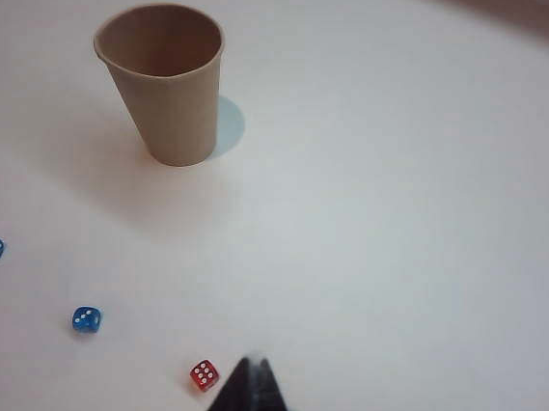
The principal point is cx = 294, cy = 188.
Q1. Tell me the x, y, z offset in cm from the gripper's fingertips to the paper cup, along camera axes x right, y down, z forward.
A1. (-6.5, -9.8, 15.8)

Q2. Please state where the red dice is relative to the camera as three numbers (x, y, z) in cm, using axes x right, y down, z forward.
A2. (-4.8, 10.0, 23.6)

